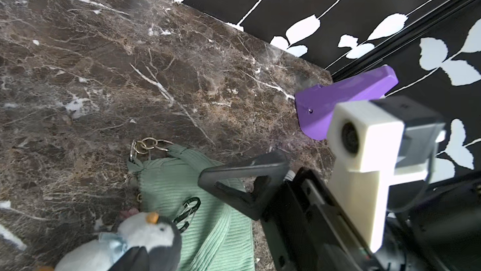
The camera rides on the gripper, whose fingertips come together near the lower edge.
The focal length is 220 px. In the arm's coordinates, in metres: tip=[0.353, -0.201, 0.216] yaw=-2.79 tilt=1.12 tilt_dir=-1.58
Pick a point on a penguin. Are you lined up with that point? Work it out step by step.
Penguin: pixel (150, 231)
Spot straight below the gripper: (121, 264)
Gap right in the picture ≈ -0.001 m
Gap up in the picture ≈ 0.022 m
Picture right, in the arm's axes = (cos(yaw), sin(yaw)) = (cos(-2.79), sin(-2.79)) = (-0.939, -0.344)
Picture up, in the arm's axes = (-sin(yaw), cos(yaw)) = (0.344, -0.939)
Move = gap right × picture right + gap up × picture up = -0.001 × (-0.939, -0.344) + 0.022 × (0.344, -0.939) = (0.009, -0.020) m
Target = tip + move = (0.353, -0.201) + (0.009, -0.020) = (0.362, -0.221) m
Length of the move = √(0.009² + (-0.020)²) = 0.022 m
Lined up (within 0.02 m)? 0.022 ≥ 0.02, so no
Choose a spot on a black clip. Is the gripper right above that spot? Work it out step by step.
Black clip: pixel (187, 214)
Spot straight below the gripper: (121, 264)
Gap right in the picture ≈ 0.057 m
Gap up in the picture ≈ 0.050 m
Picture right, in the arm's axes = (cos(yaw), sin(yaw)) = (cos(-2.79), sin(-2.79)) = (-0.939, -0.344)
Picture up, in the arm's axes = (-sin(yaw), cos(yaw)) = (0.344, -0.939)
Move = gap right × picture right + gap up × picture up = 0.057 × (-0.939, -0.344) + 0.050 × (0.344, -0.939) = (-0.036, -0.067) m
Target = tip + move = (0.353, -0.201) + (-0.036, -0.067) = (0.317, -0.268) m
Length of the move = √((-0.036)² + (-0.067)²) = 0.076 m
Lined up (within 0.02 m)? 0.076 ≥ 0.02, so no
